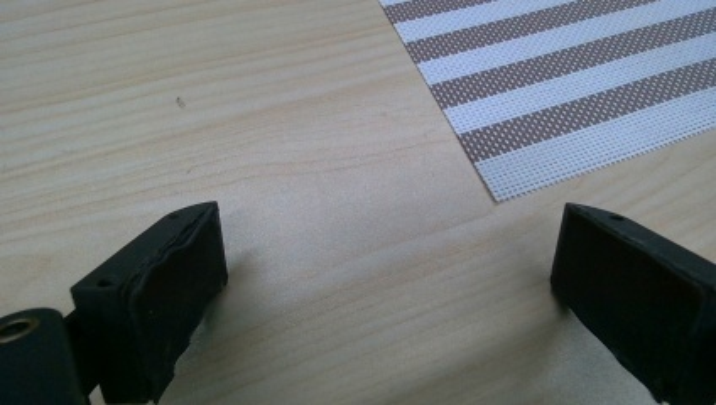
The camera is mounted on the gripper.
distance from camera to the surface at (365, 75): 0.132 metres
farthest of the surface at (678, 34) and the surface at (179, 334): The surface at (678, 34)
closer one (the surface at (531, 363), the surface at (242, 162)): The surface at (531, 363)
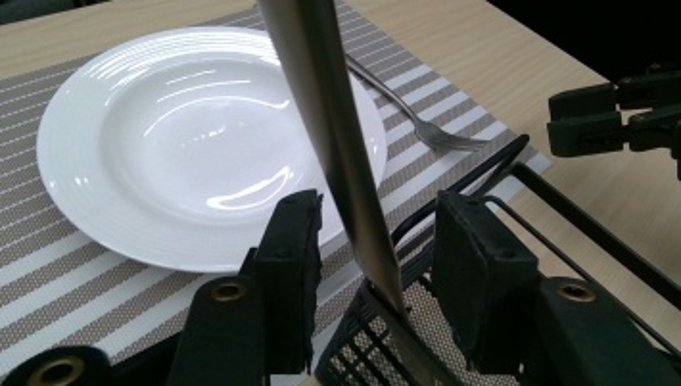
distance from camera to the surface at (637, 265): 0.135 metres
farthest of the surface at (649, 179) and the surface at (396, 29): The surface at (396, 29)
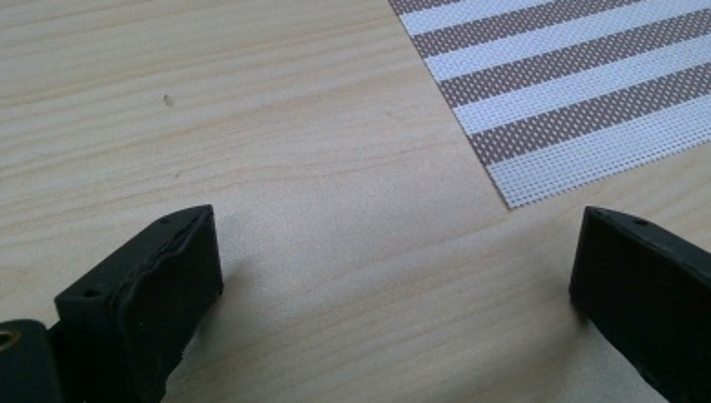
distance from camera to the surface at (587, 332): 0.093 metres
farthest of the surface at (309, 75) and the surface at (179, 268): The surface at (309, 75)
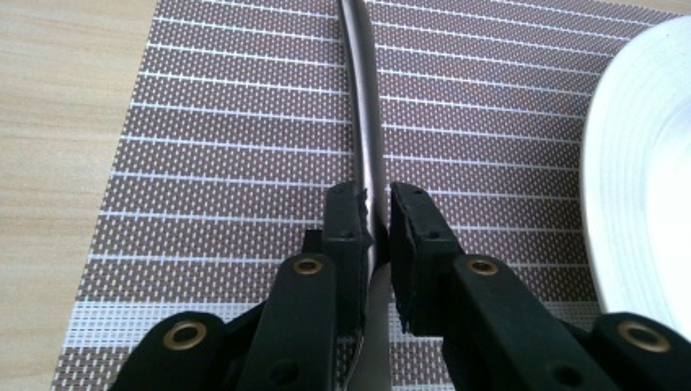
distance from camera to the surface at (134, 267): 0.099 metres
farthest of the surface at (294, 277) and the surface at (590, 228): The surface at (590, 228)
